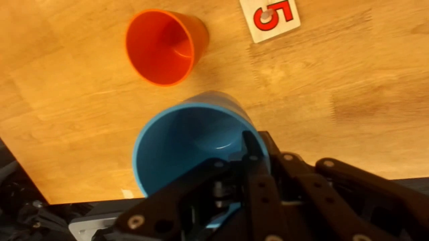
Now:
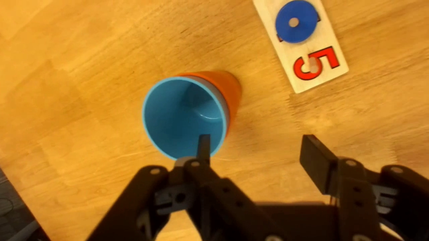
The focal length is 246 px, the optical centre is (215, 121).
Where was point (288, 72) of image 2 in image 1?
[249, 21]
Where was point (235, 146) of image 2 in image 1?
[199, 90]
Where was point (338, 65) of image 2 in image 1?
[292, 18]
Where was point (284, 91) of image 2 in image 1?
[245, 40]
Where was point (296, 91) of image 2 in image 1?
[255, 41]
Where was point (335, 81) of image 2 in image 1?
[289, 35]
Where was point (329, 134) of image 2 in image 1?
[281, 84]
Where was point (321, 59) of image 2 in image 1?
[277, 11]
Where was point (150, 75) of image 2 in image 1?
[122, 14]
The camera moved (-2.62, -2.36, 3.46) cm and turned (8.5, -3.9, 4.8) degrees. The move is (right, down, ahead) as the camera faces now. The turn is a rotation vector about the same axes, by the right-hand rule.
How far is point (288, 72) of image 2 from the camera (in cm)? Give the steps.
Same point in image 1: (249, 21)
Lens distortion: small
Without the rotation = (249, 21) rotated by (-8.5, 3.9, -4.8) degrees = (257, 58)
Disparity in x = 257 - 288 = -31 px
Pixels from centre = 257 - 215 = 42 px
Depth = (focal length · move right - pixels from centre · move ahead) / disparity = (246 · (-2.62) - 42 · 3.46) / (-31) = (-644.52 - 145.32) / (-31) = -789.84 / (-31) = 25.5 cm
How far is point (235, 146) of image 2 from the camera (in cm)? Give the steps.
Same point in image 1: (199, 90)
Lens distortion: small
Without the rotation = (199, 90) rotated by (-8.5, 3.9, -4.8) degrees = (215, 127)
Disparity in x = 215 - 235 = -20 px
Pixels from centre = 215 - 215 = 0 px
Depth = (focal length · move right - pixels from centre · move ahead) / disparity = (246 · (-2.62) - 0 · 3.46) / (-20) = (-644.52 - 0) / (-20) = -644.52 / (-20) = 32.2 cm
